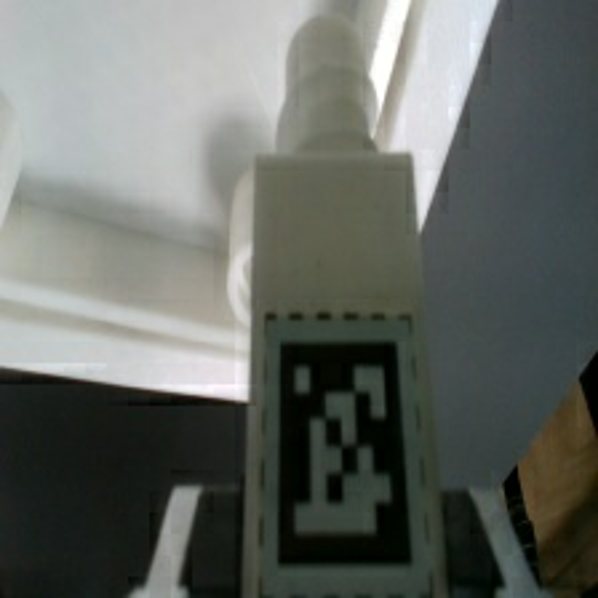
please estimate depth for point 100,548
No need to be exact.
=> 13 inches.
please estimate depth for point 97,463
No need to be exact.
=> 11 inches.
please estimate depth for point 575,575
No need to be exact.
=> 86 inches.
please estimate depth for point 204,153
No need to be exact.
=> 7 inches.
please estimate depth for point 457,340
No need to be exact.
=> 9 inches.
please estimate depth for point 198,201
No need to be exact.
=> 7 inches.
